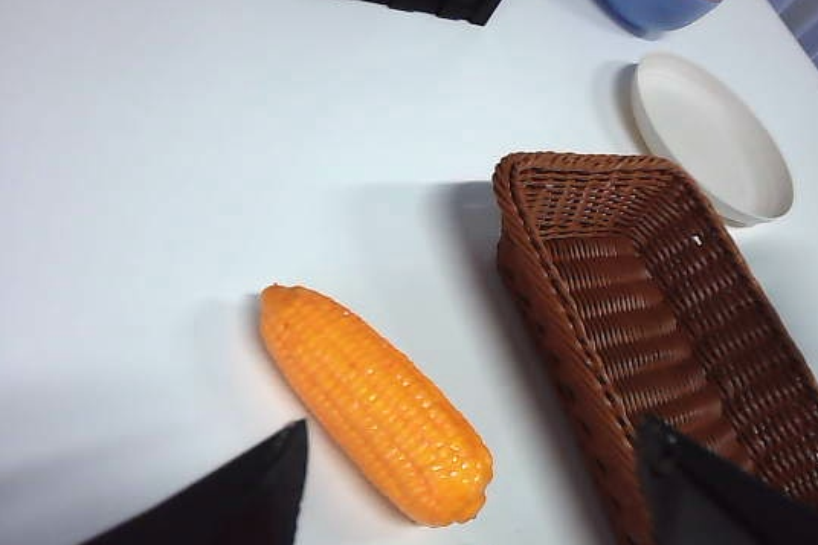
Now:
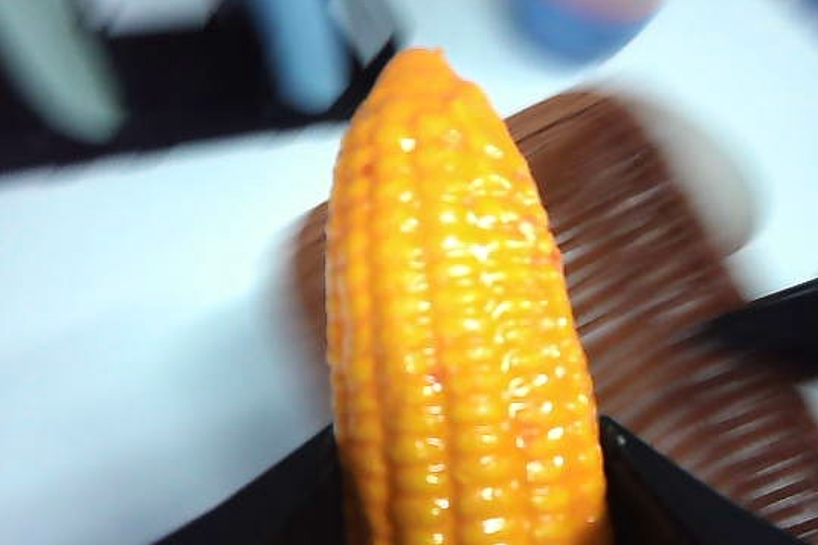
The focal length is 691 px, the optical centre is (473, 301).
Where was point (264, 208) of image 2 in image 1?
[394, 68]
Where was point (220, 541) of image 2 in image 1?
on the gripper
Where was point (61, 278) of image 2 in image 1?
[218, 73]
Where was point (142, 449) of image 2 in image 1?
[293, 244]
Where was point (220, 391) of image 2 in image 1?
[359, 214]
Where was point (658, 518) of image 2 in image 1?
on the gripper
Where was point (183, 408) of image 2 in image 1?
[328, 219]
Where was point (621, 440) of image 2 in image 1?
on the gripper
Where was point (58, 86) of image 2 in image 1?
out of view
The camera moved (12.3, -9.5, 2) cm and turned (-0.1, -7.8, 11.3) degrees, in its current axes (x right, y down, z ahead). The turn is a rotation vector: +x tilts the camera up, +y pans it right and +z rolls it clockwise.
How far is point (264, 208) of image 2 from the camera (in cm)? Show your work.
Match in image 1: (394, 68)
Lens distortion: small
Without the rotation = (394, 68) rotated by (0.1, 7.8, -11.3) degrees = (444, 80)
Shift in x = 444 - 264 = 180 px
Pixels from centre = 444 - 473 = -29 px
Depth = (focal length · move right - pixels from centre · move ahead) / shift = (691 · 12.3 - (-29) · 2) / 180 = (8499.3 - (-58)) / 180 = 8557.3 / 180 = 47.5 cm
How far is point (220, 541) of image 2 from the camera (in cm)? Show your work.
Match in image 1: it moves with the camera, so can't triangulate
Estimated depth ≈ 8.6 cm
